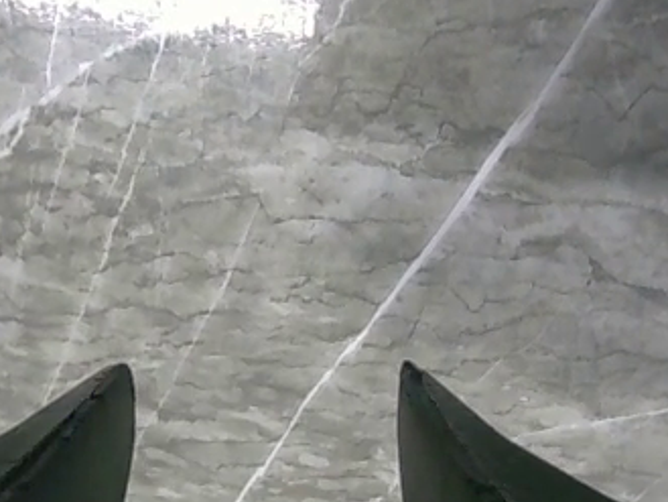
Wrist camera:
depth of the spot at 372,403
Answer:
23.8 cm.
Please report the distance between the lens and the spot at 494,61.
Answer:
17.2 cm.
If you measured from the camera, would the spot at 376,456 or the spot at 321,283 be closer?
Answer:
The spot at 321,283.
